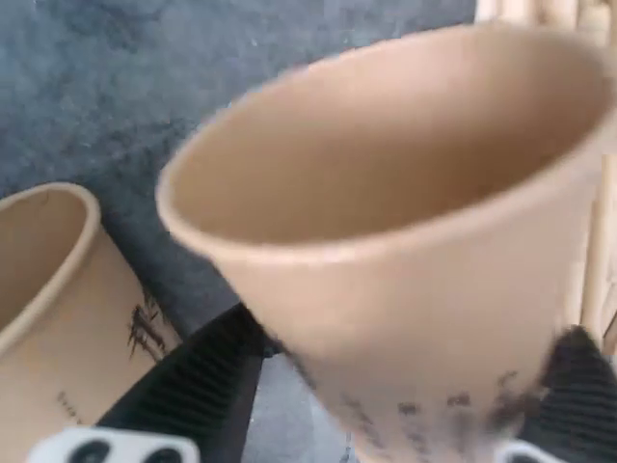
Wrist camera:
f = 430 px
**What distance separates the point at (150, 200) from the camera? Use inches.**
5.3 inches.

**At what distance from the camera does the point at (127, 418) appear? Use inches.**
3.2 inches.

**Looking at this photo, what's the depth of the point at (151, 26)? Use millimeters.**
108 millimeters.

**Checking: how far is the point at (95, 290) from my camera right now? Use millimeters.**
107 millimeters.

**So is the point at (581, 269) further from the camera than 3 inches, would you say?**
Yep.

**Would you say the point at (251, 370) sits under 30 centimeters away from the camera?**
Yep.

